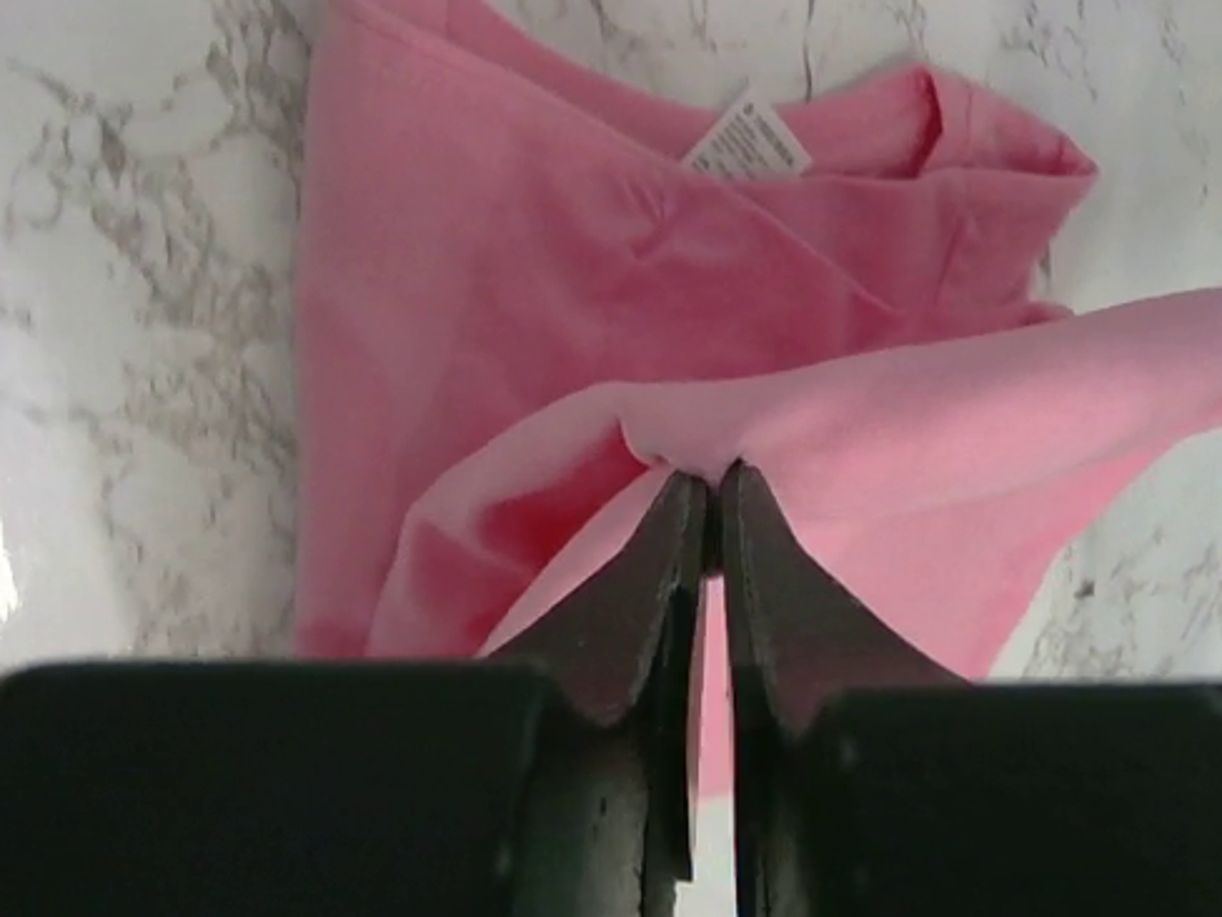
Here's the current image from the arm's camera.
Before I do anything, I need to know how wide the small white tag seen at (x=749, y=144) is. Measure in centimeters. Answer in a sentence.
To grasp the small white tag seen at (x=749, y=144), the gripper must open about 2.5 centimeters.
